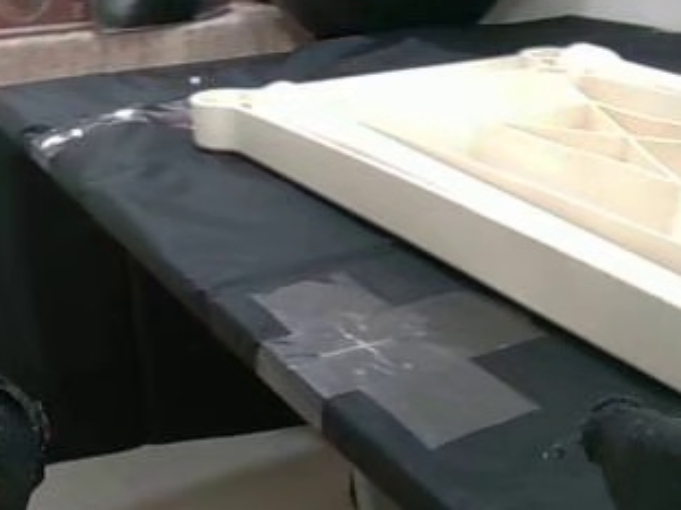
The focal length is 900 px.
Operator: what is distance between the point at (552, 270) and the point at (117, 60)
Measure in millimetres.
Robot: Straight line: 1002 mm.
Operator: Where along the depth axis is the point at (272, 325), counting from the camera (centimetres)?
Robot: 44 cm, roughly.
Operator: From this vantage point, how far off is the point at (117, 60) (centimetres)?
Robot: Roughly 130 cm.
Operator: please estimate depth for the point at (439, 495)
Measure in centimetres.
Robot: Roughly 32 cm.
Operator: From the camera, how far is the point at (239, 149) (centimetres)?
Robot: That's 71 cm.
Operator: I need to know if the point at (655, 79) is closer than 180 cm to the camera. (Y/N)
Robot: Y
